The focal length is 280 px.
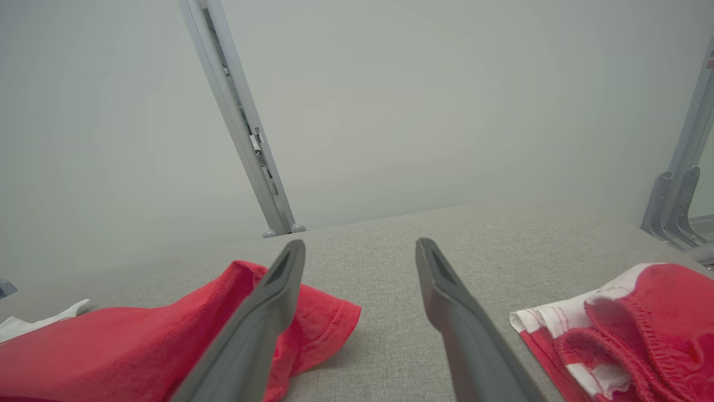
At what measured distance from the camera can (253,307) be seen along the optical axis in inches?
2.95

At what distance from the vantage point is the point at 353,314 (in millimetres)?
198

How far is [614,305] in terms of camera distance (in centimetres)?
17.2

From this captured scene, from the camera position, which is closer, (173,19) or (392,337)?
(392,337)

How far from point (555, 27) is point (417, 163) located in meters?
0.369

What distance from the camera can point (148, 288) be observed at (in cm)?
37.3

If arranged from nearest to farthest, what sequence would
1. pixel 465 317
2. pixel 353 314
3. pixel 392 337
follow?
pixel 465 317 → pixel 353 314 → pixel 392 337

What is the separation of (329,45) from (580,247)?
55.0 cm

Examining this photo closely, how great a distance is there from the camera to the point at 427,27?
1.714 ft

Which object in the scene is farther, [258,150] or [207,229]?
[207,229]

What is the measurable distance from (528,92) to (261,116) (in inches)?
23.00

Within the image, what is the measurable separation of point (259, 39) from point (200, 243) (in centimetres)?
54.6

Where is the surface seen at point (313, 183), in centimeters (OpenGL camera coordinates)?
(-10.8, 10.0, -70.0)

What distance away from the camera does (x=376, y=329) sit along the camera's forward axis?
236 mm

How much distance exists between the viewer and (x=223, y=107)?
605mm

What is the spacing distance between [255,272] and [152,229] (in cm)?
76.7

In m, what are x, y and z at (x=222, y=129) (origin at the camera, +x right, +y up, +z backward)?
(-0.304, 0.216, -0.627)

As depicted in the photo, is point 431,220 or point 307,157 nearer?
point 431,220

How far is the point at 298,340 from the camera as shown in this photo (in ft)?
0.640

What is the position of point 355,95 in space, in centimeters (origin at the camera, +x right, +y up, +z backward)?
(0.0, 27.7, -59.1)

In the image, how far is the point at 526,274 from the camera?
265mm

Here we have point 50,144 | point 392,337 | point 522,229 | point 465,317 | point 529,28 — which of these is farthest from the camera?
point 50,144

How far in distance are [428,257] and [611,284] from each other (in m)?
0.198
